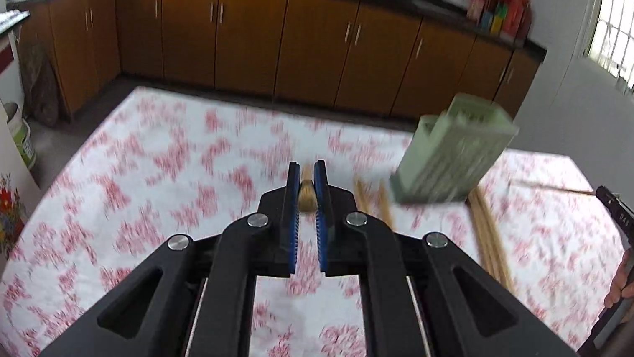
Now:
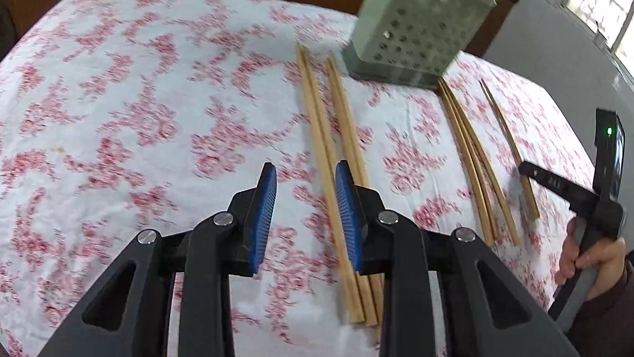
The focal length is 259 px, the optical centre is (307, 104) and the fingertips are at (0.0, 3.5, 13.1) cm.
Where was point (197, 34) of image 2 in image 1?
[269, 168]
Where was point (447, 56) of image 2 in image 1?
[476, 177]
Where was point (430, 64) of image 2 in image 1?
[462, 183]
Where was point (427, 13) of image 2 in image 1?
[462, 155]
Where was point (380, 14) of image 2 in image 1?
[425, 161]
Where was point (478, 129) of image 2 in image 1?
[499, 229]
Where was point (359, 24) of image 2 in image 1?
[406, 162]
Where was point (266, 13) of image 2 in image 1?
[324, 142]
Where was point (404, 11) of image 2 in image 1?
[444, 157]
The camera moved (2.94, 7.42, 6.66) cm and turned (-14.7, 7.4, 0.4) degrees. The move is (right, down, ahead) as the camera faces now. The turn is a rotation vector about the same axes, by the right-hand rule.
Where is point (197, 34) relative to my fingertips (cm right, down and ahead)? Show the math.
In image 1: (269, 168)
Lens distortion: too large to triangulate
Depth ≈ 25.1 cm
Right of the camera ≈ -11.7 cm
Down from the camera ≈ -7.5 cm
Offset = (right, down, depth) − fingertips = (-11.7, -7.5, 25.1) − (0.0, 3.5, 13.1) = (-11.7, -11.0, 12.0) cm
If I closed now, would that point be between the fingertips? no
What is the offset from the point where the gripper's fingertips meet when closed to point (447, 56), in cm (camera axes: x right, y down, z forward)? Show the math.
In image 1: (476, 177)
Lens distortion: too large to triangulate
Depth ≈ 26.3 cm
Right of the camera ≈ 16.2 cm
Down from the camera ≈ -5.6 cm
Offset = (right, down, depth) − fingertips = (16.2, -5.6, 26.3) − (0.0, 3.5, 13.1) = (16.2, -9.1, 13.2) cm
If I closed now, would that point be between the fingertips? no
